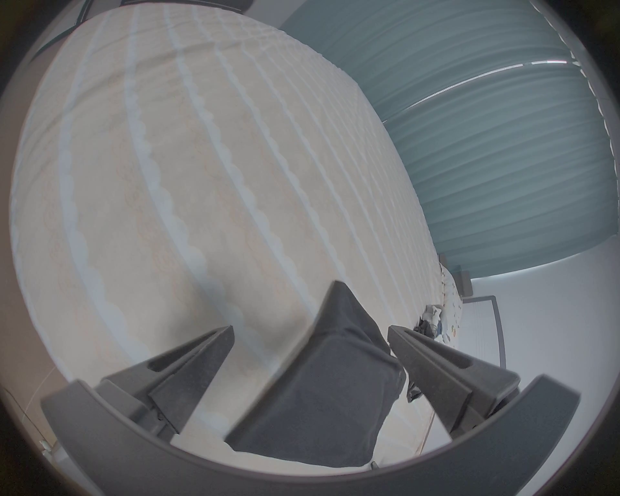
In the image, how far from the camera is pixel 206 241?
12.8cm

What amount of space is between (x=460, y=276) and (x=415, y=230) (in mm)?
1239

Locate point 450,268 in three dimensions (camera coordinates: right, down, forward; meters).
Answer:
(1.463, 0.211, 1.404)

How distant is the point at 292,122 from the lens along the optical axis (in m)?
0.240

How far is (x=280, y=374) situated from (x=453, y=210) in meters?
1.688

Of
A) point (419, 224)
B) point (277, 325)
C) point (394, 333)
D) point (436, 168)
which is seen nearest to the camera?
point (394, 333)

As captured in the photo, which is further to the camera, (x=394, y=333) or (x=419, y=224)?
(x=419, y=224)

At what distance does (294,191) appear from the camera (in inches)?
8.35

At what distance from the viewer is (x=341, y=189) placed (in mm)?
293

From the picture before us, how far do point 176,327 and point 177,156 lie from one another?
0.481 ft

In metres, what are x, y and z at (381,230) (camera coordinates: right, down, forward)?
(0.173, -0.042, 0.382)

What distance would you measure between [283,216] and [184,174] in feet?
0.365

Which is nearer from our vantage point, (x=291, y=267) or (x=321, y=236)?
(x=291, y=267)

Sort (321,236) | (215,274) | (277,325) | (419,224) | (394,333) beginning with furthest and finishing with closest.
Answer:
1. (419,224)
2. (321,236)
3. (277,325)
4. (215,274)
5. (394,333)

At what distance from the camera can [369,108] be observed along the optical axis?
0.779 meters

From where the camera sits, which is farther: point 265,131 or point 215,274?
point 265,131

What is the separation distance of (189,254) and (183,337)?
65 millimetres

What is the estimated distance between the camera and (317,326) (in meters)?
0.180

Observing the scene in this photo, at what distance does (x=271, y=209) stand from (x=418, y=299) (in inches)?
22.99

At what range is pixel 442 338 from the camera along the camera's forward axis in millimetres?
436

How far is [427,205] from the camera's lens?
50.26 inches

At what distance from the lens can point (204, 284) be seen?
12.0 cm

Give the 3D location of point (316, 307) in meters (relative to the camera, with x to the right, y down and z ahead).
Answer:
(0.008, 0.072, 0.197)
